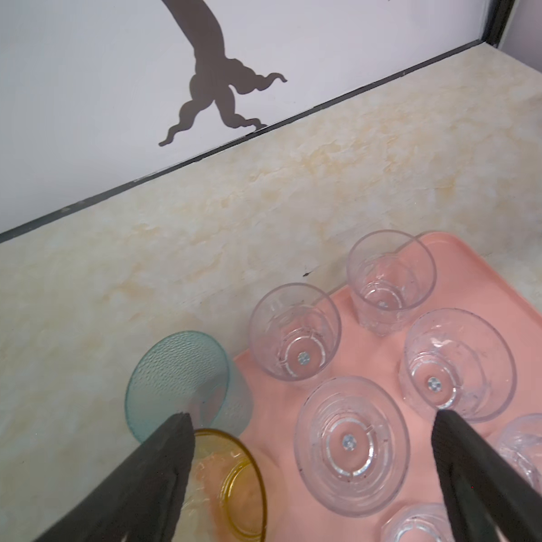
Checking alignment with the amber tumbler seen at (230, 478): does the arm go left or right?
left
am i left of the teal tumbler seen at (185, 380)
No.
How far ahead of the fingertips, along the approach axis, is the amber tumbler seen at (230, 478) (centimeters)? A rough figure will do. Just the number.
11
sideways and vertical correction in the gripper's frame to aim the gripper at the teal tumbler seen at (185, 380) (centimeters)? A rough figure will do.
10 left, 11 down
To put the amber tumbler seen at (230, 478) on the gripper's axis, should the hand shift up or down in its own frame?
down
